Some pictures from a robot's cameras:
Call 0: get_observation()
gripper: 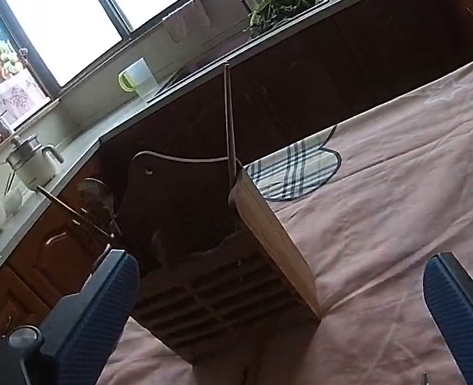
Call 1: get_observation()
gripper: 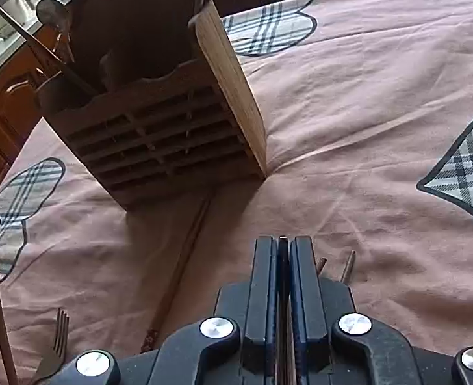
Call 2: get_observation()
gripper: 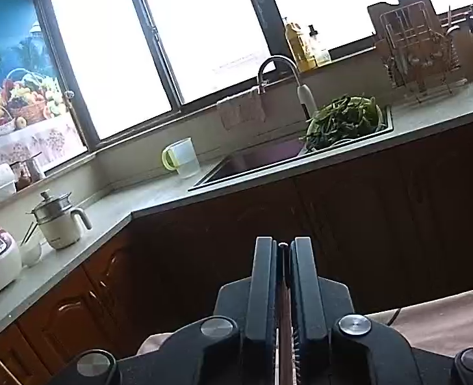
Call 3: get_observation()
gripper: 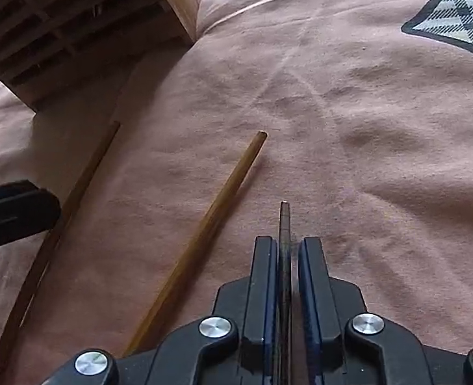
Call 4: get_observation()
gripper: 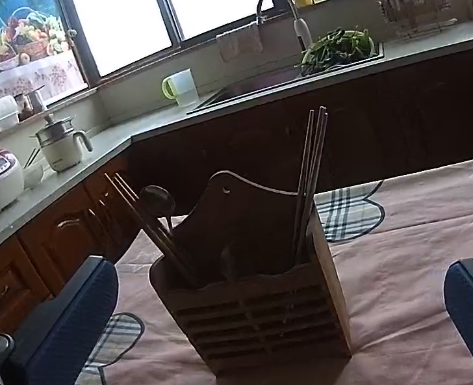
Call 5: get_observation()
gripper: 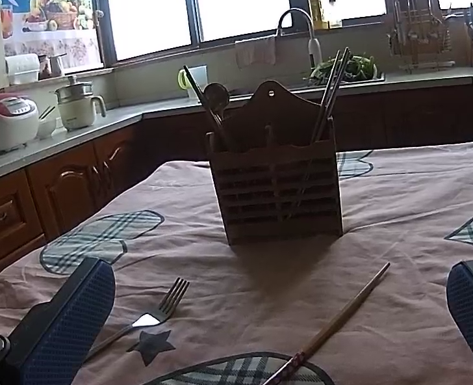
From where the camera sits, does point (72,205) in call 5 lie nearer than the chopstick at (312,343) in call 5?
Nope.

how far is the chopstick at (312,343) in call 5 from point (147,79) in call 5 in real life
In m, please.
2.30

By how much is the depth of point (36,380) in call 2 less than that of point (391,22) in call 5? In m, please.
0.56

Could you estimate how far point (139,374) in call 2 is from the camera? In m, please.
0.07

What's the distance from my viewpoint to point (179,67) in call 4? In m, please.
2.04

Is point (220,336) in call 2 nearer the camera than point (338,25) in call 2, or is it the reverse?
point (220,336) in call 2

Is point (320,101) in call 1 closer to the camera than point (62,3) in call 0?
Yep.

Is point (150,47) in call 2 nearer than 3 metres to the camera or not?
Yep.

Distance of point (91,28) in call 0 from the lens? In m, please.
2.12

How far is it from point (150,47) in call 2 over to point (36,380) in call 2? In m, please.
1.77

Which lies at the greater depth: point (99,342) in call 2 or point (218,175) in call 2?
point (218,175) in call 2

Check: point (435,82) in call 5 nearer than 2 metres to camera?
Yep.

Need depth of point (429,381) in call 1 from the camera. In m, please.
0.07

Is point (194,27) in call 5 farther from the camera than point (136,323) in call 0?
Yep.

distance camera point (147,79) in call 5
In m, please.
2.35

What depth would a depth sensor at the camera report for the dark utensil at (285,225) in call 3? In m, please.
0.13

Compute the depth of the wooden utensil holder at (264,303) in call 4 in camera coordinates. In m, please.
0.32

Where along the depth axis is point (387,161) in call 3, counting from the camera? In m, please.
0.13

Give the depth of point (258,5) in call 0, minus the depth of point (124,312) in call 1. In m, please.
1.20

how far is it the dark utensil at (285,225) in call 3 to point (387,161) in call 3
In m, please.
0.04

